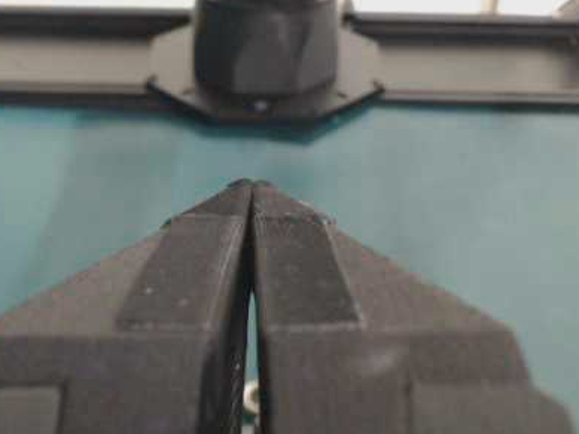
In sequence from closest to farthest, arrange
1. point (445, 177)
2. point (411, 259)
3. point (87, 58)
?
point (411, 259)
point (445, 177)
point (87, 58)

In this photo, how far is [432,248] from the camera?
2.086ft

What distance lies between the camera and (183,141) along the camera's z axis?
2.456 ft

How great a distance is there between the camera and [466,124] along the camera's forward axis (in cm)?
77.8

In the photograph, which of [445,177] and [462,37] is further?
[462,37]

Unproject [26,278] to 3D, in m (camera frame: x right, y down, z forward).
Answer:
(-0.167, 0.039, 0.602)

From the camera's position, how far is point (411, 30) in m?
0.925

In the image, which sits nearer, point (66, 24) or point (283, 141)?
point (283, 141)

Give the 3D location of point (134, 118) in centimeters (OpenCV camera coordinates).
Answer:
(-12.8, -8.2, 77.9)

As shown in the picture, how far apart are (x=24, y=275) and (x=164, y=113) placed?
230mm

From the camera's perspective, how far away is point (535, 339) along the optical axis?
56.6cm

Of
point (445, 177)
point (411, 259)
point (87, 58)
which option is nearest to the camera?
point (411, 259)

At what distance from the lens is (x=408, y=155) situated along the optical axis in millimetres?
735

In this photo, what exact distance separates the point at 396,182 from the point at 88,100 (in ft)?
0.908

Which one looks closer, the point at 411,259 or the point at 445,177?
the point at 411,259

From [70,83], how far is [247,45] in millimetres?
173

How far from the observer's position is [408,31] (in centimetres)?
92.5

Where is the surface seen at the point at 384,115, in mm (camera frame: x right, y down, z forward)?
(79, -85, 789)

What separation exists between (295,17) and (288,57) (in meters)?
0.036

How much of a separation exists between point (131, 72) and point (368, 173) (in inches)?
10.36

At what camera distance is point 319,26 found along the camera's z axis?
29.43 inches

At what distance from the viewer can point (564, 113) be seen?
31.32 inches

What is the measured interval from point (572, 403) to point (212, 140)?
35.4 cm
